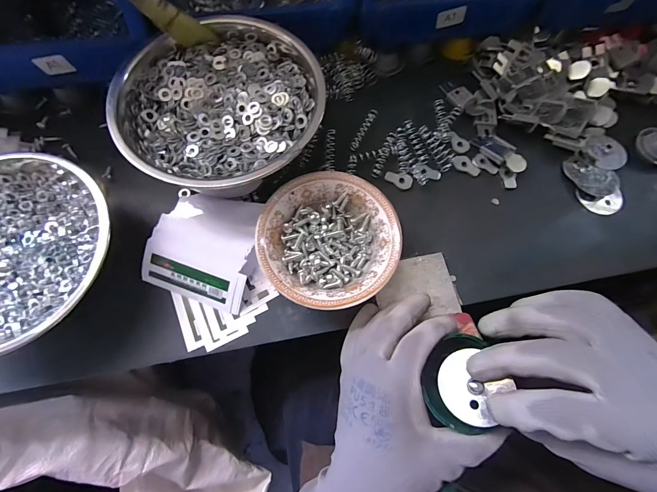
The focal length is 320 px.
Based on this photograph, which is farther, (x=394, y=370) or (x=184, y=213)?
(x=184, y=213)

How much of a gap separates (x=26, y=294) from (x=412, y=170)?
14.52 inches

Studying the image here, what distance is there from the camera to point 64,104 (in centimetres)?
35.4

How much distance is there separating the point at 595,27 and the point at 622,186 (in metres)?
0.20

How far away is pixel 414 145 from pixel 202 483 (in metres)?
0.51

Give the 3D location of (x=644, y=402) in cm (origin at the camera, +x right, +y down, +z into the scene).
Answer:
(15.2, 7.5, 15.4)

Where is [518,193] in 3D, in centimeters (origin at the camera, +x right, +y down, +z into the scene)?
(20.2, -5.6, 33.6)

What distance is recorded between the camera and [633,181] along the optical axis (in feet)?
1.10

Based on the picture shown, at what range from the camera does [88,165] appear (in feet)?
1.10

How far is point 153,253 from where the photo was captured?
0.29 meters

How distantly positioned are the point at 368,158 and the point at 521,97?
0.18 metres

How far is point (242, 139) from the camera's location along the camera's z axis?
0.29m

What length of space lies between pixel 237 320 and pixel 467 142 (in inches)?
12.03

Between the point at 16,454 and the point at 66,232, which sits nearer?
the point at 66,232

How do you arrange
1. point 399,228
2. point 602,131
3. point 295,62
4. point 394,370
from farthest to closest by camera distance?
point 602,131, point 295,62, point 399,228, point 394,370

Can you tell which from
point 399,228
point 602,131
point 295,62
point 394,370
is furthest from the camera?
point 602,131

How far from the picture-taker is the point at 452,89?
1.214 ft

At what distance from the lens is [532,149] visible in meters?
0.34

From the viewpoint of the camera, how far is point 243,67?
30.2cm

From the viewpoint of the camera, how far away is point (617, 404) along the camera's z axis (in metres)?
0.16

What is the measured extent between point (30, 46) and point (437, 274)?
1.483 feet

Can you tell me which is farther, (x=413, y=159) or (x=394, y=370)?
(x=413, y=159)

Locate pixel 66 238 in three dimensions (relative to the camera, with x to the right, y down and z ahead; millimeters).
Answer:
(-233, -7, 282)
